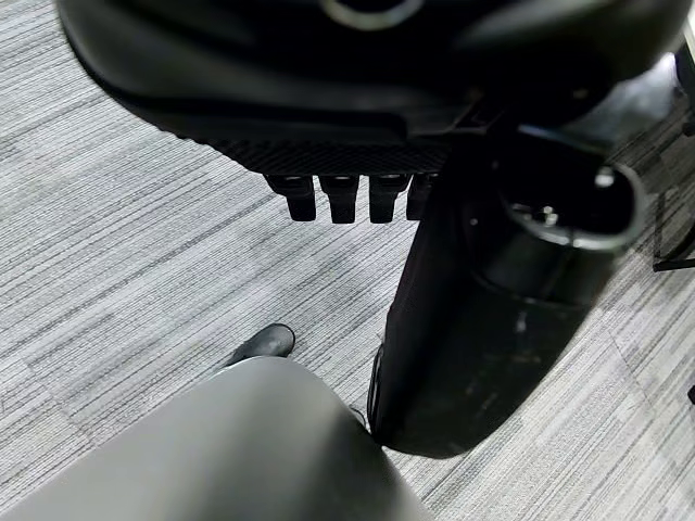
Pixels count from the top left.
**Estimate the distance that separates the surface at column 95, row 215 and the surface at column 348, row 312.
A. 45.8 centimeters B. 12.2 centimeters C. 23.6 centimeters**
A

**The surface at column 679, row 232 vs the surface at column 95, row 215: how much deeper into the scene is the first?
A. 154.4 centimeters B. 19.0 centimeters C. 76.9 centimeters D. 38.3 centimeters**
D

**Need depth of the surface at column 62, row 415 from the camera.
A. 50.7 centimeters B. 26.2 centimeters C. 189.8 centimeters D. 98.1 centimeters**
A

**Depth reading at the surface at column 95, row 92?
A. 56.0 centimeters B. 116.2 centimeters C. 27.0 centimeters**
A

**Is the surface at column 348, row 312 in front of the surface at column 192, row 434, as seen from the camera?
A. Yes B. No**
B

**In this photo, does the surface at column 664, row 215 lie less than 200 centimeters from the point the shot was taken from?
A. Yes B. No**
A

**Please estimate how far the surface at column 664, row 215 lies from the surface at column 62, row 415.
A. 70.2 centimeters B. 141.6 centimeters**
B

